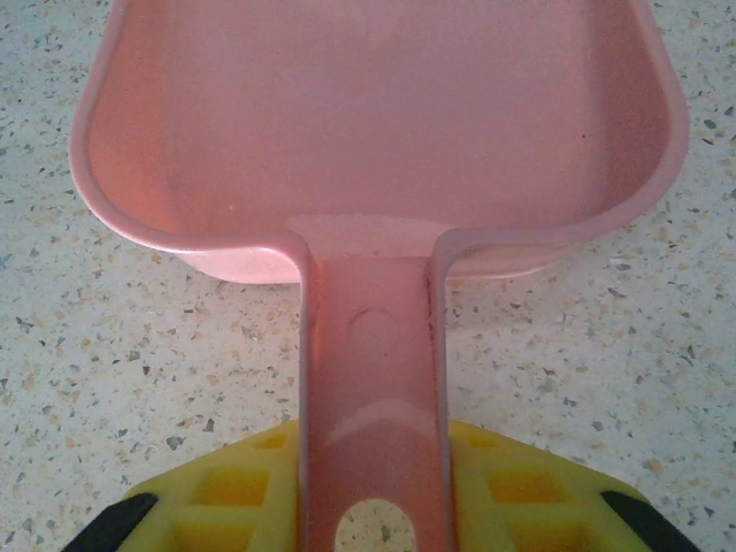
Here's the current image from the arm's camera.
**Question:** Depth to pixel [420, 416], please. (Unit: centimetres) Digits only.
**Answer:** 8.1

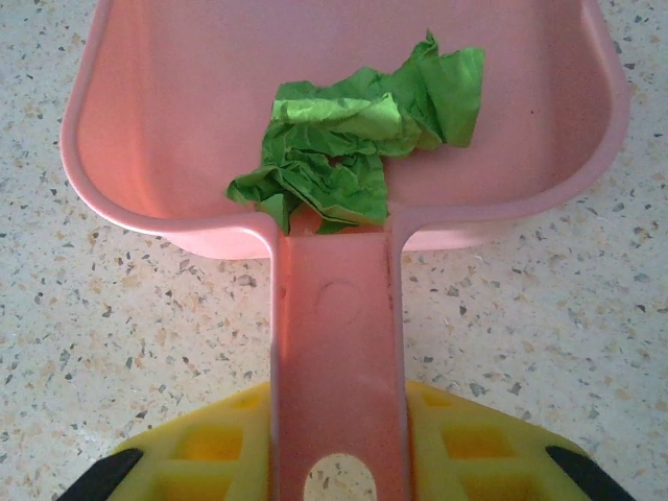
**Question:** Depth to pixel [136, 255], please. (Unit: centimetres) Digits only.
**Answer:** 12.7

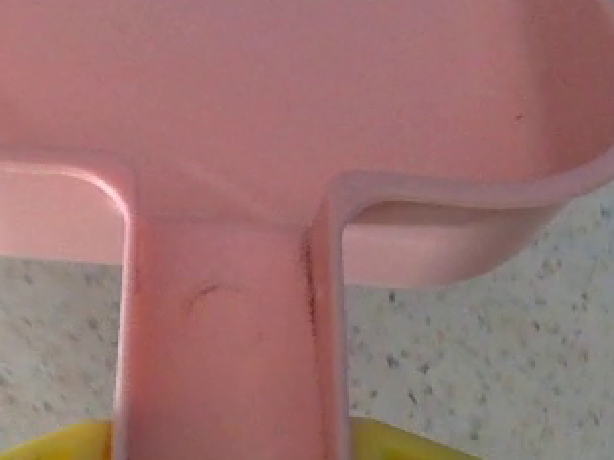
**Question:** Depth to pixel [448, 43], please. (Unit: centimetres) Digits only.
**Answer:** 16.4

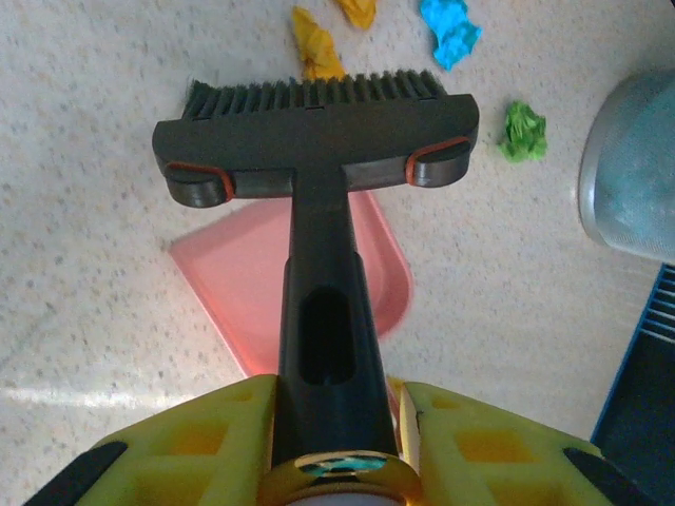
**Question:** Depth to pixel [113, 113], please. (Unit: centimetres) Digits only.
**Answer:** 22.1

